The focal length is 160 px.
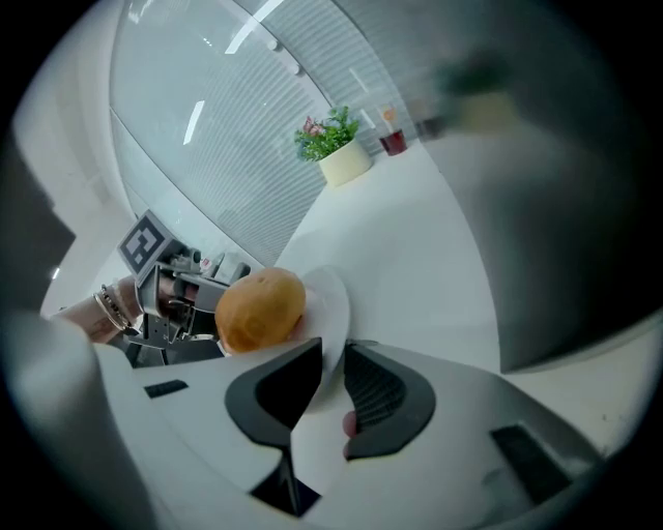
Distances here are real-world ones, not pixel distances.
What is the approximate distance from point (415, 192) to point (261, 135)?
1.873ft

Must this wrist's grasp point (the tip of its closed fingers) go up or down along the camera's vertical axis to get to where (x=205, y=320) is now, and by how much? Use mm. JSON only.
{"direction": "down", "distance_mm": 28}

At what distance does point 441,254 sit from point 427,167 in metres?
0.185

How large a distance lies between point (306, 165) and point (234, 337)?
570 mm

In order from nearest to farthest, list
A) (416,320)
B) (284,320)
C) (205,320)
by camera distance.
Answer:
(416,320) → (284,320) → (205,320)

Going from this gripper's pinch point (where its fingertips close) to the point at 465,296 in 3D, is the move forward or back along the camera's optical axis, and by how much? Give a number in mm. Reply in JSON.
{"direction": "back", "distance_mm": 22}

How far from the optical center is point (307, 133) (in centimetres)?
30.1

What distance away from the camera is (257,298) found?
0.125 m

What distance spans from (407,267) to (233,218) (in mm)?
1069

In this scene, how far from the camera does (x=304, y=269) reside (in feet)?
0.708

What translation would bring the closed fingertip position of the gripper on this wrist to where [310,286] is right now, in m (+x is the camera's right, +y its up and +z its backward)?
(-0.019, 0.025, -0.068)

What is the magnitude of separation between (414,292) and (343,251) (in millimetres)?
103

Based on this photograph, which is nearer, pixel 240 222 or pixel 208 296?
pixel 208 296

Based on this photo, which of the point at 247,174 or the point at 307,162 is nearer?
the point at 307,162

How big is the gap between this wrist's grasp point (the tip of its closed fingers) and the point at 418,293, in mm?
76

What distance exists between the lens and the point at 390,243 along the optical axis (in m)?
0.155

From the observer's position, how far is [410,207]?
171mm

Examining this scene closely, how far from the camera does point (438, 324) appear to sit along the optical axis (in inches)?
3.37

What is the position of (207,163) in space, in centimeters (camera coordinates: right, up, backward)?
(-61.9, 48.7, -57.4)

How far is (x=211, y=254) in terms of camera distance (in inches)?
59.87

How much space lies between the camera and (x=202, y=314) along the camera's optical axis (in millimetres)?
167

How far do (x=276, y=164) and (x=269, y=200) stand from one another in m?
0.199

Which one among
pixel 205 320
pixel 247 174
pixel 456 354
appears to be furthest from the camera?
pixel 247 174

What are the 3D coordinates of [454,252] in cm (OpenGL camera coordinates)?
(9.8, 0.7, -10.7)

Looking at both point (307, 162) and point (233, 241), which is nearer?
point (307, 162)

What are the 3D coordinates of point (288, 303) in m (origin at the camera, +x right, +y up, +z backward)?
(-0.040, -0.038, -0.135)

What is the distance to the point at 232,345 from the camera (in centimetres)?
11.3
